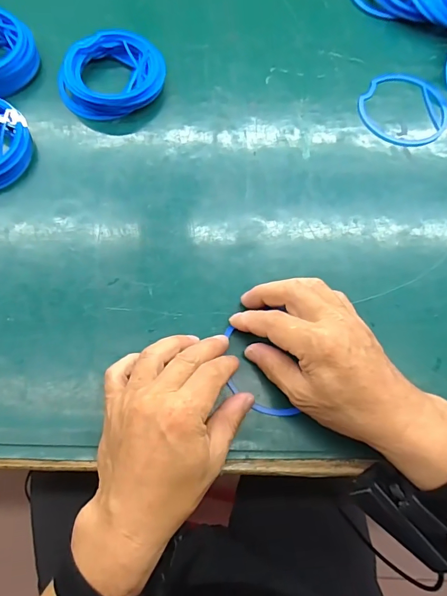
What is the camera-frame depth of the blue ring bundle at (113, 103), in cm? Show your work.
Opposite edges: (58, 73), (166, 73)
True size across the line of sight ~ 11.5 cm
Size in the image = 166 - 58 = 108 px
Focal length ~ 400 px
Distance = focal length * true size / size in the image = 400 * 11.5 / 108 = 42.6 cm
